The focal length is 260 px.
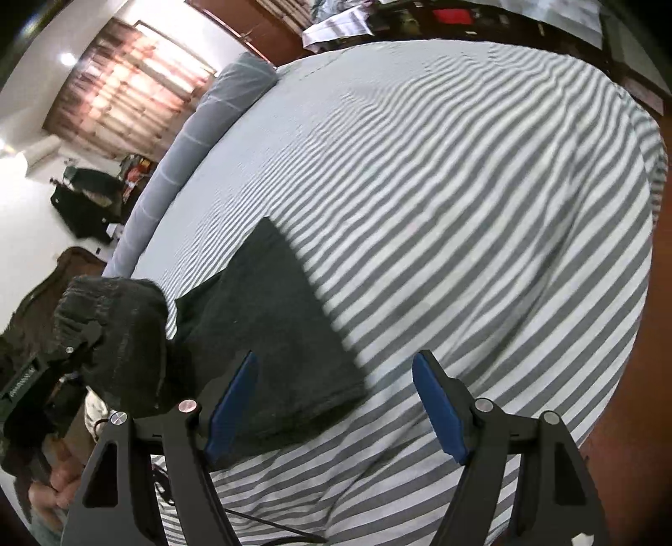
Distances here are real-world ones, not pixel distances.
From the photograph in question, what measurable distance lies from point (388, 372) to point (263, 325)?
0.136m

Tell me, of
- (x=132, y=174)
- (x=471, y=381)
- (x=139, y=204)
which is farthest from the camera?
(x=132, y=174)

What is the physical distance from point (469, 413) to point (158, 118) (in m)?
3.777

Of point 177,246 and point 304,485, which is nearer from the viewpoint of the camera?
point 304,485

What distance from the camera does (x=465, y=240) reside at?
166mm

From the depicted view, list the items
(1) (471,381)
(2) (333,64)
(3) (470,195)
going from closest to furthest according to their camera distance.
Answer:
(1) (471,381)
(3) (470,195)
(2) (333,64)

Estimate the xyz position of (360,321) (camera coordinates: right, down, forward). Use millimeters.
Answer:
(21, 27, 196)

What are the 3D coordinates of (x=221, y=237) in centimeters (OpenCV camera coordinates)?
(-18.3, -8.0, 39.2)

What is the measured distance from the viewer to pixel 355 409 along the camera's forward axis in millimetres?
180

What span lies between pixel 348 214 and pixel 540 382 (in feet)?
0.684

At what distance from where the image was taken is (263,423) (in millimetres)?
218

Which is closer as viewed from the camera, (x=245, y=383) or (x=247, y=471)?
(x=245, y=383)

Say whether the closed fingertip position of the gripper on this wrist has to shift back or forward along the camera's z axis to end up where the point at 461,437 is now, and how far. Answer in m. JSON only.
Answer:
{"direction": "back", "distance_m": 0.069}

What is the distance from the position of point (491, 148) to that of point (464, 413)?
8.33 inches

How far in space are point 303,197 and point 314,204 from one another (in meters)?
0.029

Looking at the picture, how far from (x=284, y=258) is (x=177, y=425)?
21.7 centimetres

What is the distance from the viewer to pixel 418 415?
148 mm

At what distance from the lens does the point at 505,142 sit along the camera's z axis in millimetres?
162

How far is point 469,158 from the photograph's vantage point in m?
0.180

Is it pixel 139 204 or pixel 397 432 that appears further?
pixel 139 204

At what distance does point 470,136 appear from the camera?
0.185m

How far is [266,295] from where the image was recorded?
0.264 meters

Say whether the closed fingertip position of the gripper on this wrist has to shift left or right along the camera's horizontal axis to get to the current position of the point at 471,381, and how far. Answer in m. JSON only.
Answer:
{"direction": "right", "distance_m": 0.083}

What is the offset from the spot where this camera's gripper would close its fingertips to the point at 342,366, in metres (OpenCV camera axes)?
(0.006, 0.026, 0.065)

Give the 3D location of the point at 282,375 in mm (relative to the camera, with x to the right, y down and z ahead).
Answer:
(-45, 81, 220)

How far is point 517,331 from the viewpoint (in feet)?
0.424

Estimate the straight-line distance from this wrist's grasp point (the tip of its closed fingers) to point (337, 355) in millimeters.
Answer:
72
